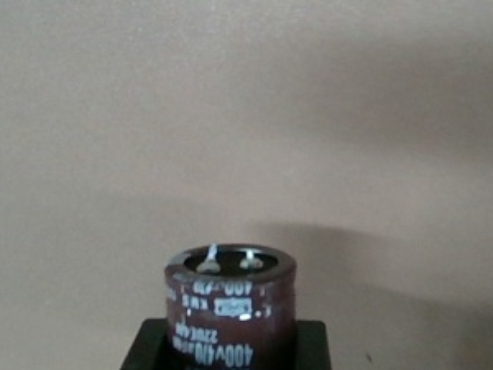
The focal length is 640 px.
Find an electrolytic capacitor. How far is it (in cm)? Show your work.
Pixel: (230, 347)
Edge pixels: (175, 362), (294, 362)
Size in the image = 294 − 175 = 119 px
True size ≈ 2.6 cm
Distance = focal length × true size ÷ size in the image = 640 × 2.6 ÷ 119 = 14.0 cm
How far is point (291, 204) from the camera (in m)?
0.190
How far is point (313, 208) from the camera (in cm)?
18.8
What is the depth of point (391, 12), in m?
0.174
